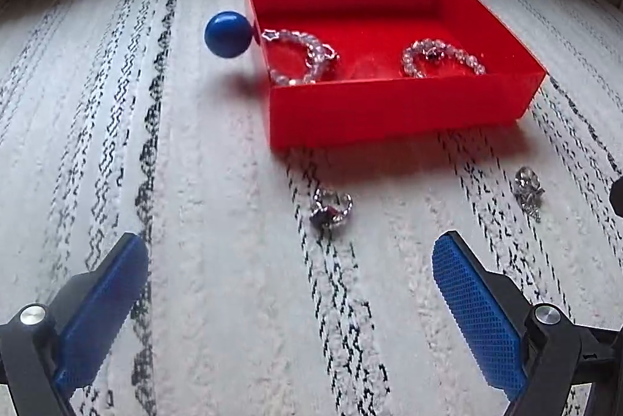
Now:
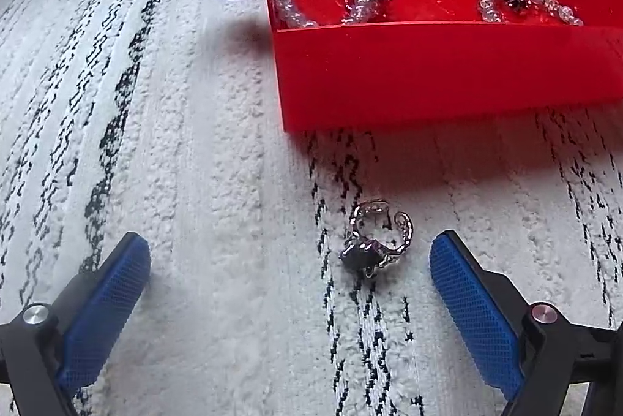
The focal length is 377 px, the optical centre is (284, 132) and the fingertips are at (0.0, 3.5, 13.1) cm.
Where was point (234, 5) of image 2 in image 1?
[227, 61]
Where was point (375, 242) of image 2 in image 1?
[329, 207]
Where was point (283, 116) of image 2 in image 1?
[270, 141]
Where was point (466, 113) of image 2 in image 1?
[388, 134]
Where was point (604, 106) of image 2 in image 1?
[497, 127]
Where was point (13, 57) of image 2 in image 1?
[45, 91]
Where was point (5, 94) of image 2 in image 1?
[46, 121]
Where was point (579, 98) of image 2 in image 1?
[472, 122]
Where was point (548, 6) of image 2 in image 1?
[458, 56]
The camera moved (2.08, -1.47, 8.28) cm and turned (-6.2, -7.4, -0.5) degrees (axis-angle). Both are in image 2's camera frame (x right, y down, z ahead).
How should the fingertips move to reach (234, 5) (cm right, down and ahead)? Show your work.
Same point in image 1: (227, 61)
Lens distortion: small
With the camera's turn undone = (227, 61) rotated by (6.2, 7.4, 0.5) degrees = (276, 18)
Parallax in x = 276 − 234 = 42 px
Pixels from centre = 276 − 284 = -8 px
Depth = (focal length × move right − pixels from centre × move ahead) / parallax = (377 × 2.08 − (-8) × 8.28) / 42 = (784.16 − (-66.24)) / 42 = 850.4 / 42 = 20.2 cm
Right of the camera ≈ -2.8 cm
Down from the camera ≈ -7.1 cm
Offset = (right, down, depth) − fingertips = (-2.8, -7.1, 20.2) − (0.0, 3.5, 13.1) = (-2.8, -10.6, 7.1) cm
Between the fingers? no
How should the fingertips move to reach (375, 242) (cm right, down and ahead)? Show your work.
Same point in image 1: (329, 207)
Lens distortion: small
With the camera's turn undone = (329, 207) rotated by (6.2, 7.4, 0.5) degrees = (378, 167)
Parallax in y = 167 − 242 = -75 px
Pixels from centre = 167 − 132 = 35 px
Depth = (focal length × move down − pixels from centre × move ahead) / parallax = (377 × (-1.47) − 35 × 8.28) / (-75) = (-554.19 − 289.8) / (-75) = -843.99 / (-75) = 11.3 cm
Right of the camera ≈ 2.9 cm
Down from the camera ≈ 3.5 cm
Offset = (right, down, depth) − fingertips = (2.9, 3.5, 11.3) − (0.0, 3.5, 13.1) = (2.9, 0.0, -1.8) cm
Between the fingers? maybe
